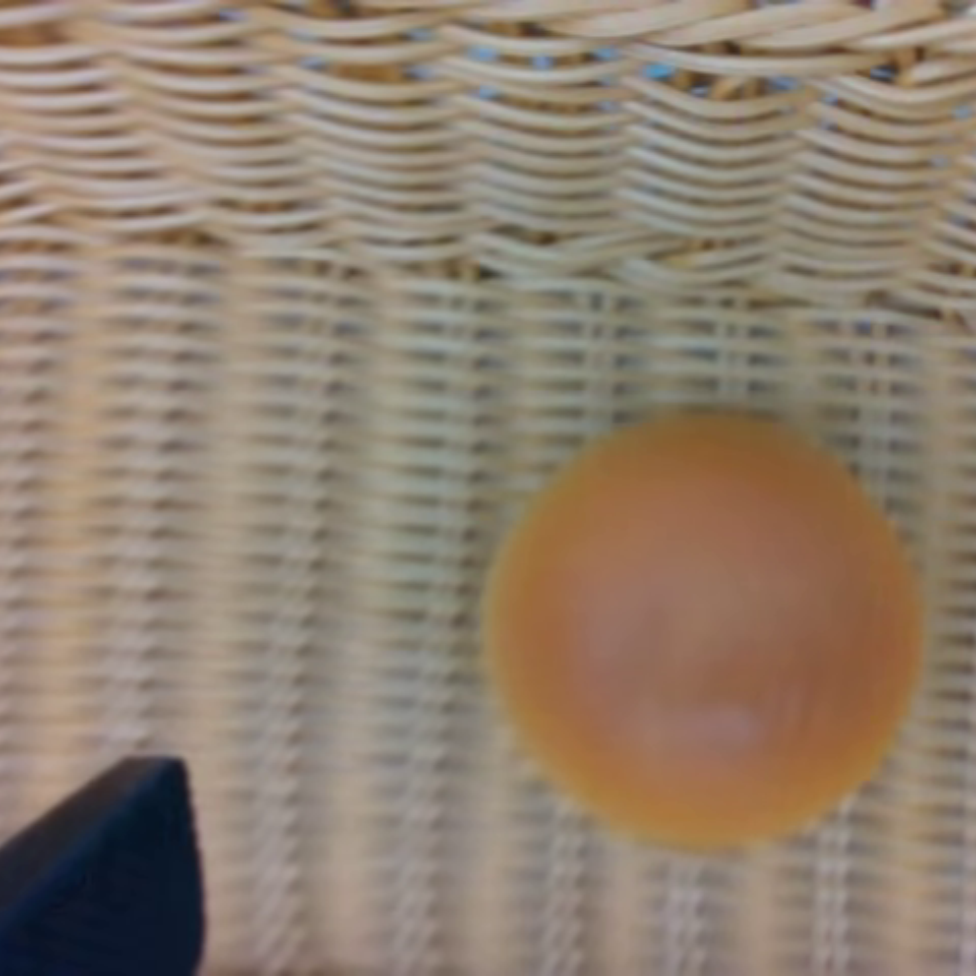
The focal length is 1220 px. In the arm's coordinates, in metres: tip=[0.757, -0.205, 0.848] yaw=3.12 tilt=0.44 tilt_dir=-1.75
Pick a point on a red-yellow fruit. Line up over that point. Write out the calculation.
Red-yellow fruit: at (702, 625)
Spot straight below the gripper: (608, 721)
Error right in the picture ≈ 0.014 m
Error up in the picture ≈ 0.014 m
Picture right, in the arm's axes = (cos(yaw), sin(yaw)) = (cos(3.12), sin(3.12)) = (-1.000, 0.022)
Picture up, in the arm's axes = (-sin(yaw), cos(yaw)) = (-0.022, -1.000)
Move = error right * picture right + error up * picture up = 0.014 * (-1.000, 0.022) + 0.014 * (-0.022, -1.000) = (-0.014, -0.014) m
New position = tip + move = (0.757, -0.205) + (-0.014, -0.014) = (0.743, -0.219) m
Length of the move = sqrt((-0.014)^2 + (-0.014)^2) = 0.01980 m
Lined up before moving (within 0.02 m)? 0.01980 < 0.02, so yes
